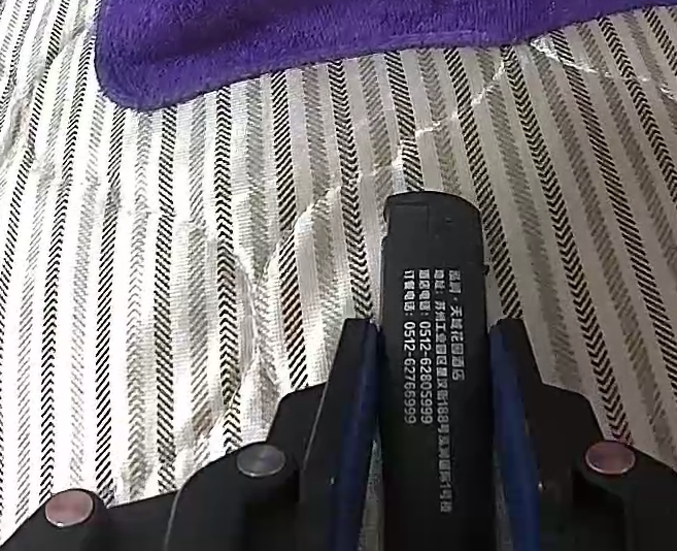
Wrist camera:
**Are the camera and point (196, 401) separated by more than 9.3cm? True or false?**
True

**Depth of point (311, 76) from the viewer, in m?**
0.165m

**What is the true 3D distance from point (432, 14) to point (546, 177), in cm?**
5.3cm

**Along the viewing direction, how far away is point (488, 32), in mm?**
158mm

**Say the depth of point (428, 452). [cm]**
10.8cm

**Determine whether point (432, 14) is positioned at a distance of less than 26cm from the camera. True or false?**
True

